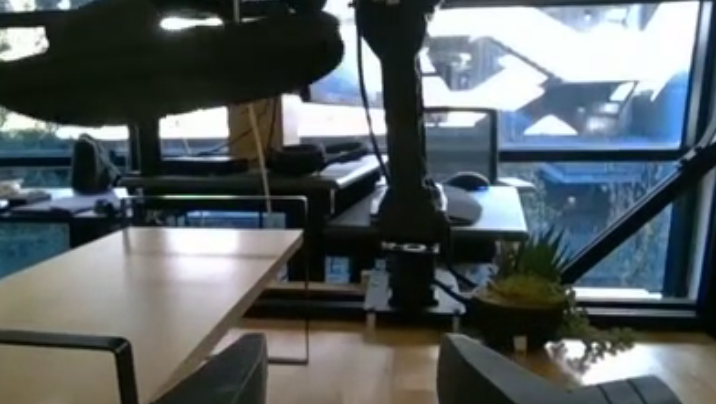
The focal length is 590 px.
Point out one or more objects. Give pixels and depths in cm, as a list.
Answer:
- slide [161, 53]: 36.8 cm

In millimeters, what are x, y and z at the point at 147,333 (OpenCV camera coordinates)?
(-121, 75, 325)

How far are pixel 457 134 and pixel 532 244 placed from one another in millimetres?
1379

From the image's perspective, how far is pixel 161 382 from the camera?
26.1 centimetres

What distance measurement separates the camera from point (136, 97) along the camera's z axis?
1.220ft

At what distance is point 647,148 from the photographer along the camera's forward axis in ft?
9.29

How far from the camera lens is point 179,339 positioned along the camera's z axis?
316 mm

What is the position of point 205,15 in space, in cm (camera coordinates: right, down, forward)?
(-11.1, -13.5, 43.3)

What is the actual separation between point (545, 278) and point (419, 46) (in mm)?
296

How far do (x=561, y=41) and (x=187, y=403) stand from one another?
2.96 m

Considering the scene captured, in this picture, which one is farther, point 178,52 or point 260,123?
point 260,123

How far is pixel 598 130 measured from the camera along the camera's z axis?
9.285 feet

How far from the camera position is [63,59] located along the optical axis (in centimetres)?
35.5

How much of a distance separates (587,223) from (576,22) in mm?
901

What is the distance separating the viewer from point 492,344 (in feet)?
2.25

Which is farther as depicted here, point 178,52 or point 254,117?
point 254,117

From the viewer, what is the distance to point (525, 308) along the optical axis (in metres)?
0.66

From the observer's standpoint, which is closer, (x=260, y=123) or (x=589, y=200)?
(x=260, y=123)
